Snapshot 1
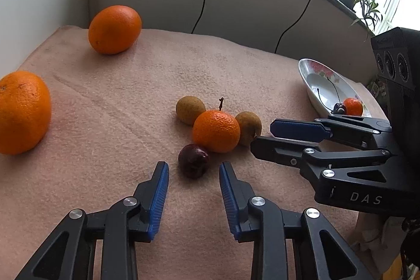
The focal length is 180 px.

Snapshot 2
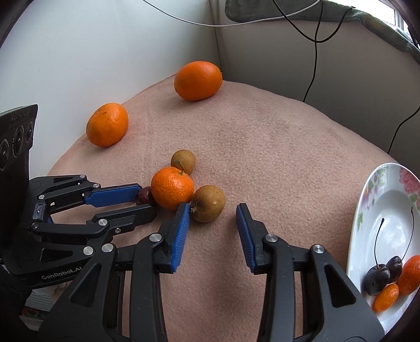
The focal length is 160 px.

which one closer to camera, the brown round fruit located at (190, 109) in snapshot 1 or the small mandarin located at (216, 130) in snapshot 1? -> The small mandarin is nearer.
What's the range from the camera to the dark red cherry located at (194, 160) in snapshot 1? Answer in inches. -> Around 4.9 inches.
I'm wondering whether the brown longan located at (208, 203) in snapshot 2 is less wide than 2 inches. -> Yes
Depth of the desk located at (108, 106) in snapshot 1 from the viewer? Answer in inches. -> Depth: 6.1 inches.
